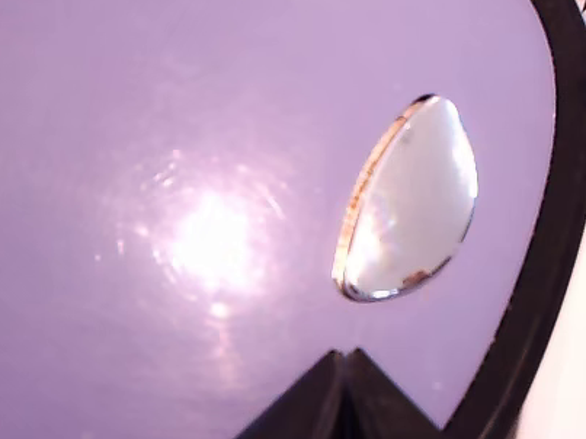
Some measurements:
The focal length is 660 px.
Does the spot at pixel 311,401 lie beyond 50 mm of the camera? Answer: Yes.
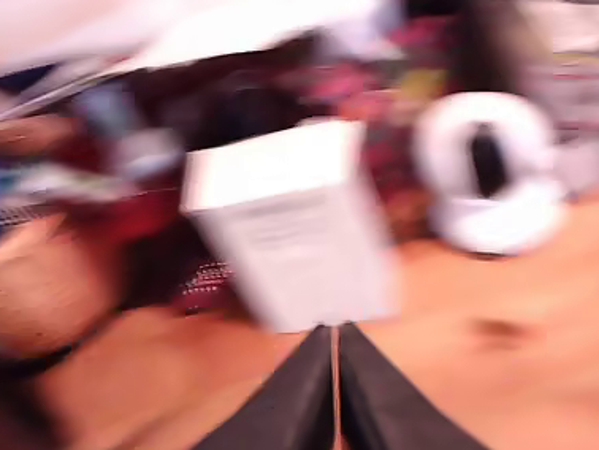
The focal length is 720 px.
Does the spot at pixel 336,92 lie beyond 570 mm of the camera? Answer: No.
